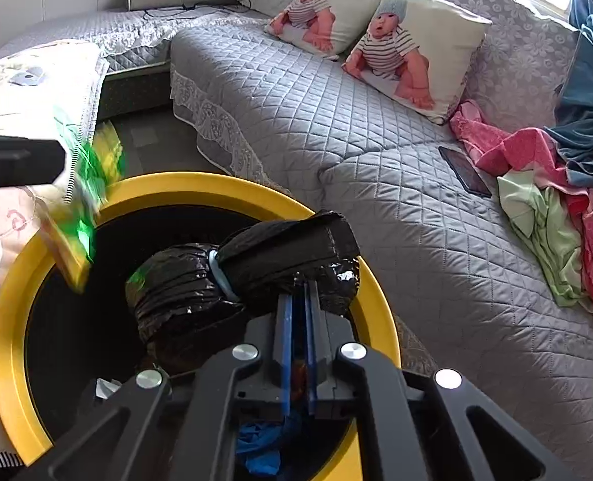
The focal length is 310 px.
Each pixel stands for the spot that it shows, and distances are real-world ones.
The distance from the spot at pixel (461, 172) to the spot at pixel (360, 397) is 23 inches.
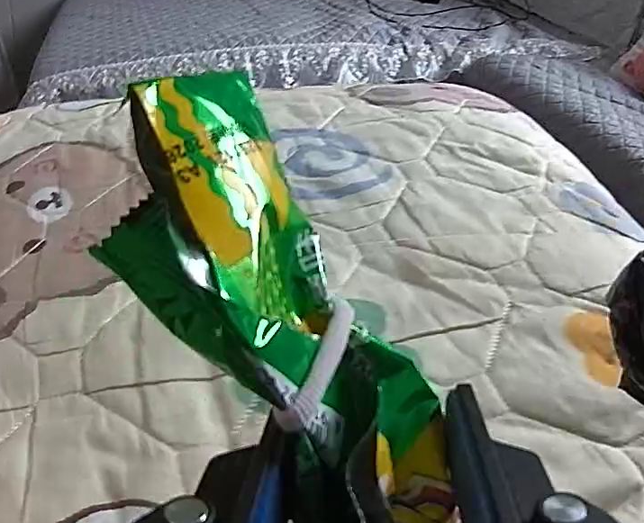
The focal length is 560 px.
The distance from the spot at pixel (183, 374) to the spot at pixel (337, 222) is 6 inches.
